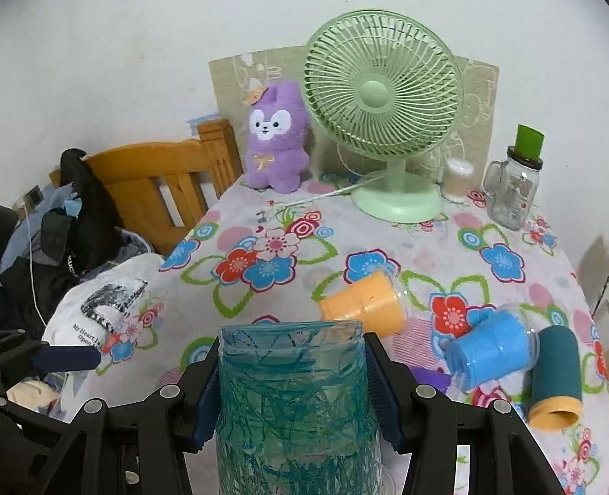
> The purple plush seen at (275, 144) — depth? Round it.
approximately 49 cm
> The surface at (63, 251) — depth? Round it.
approximately 62 cm
> The surface at (306, 113) — depth? Round it.
approximately 49 cm
> The surface at (144, 299) — depth? Round it.
approximately 35 cm
> The wooden chair seen at (158, 179) — depth? Round it.
approximately 73 cm
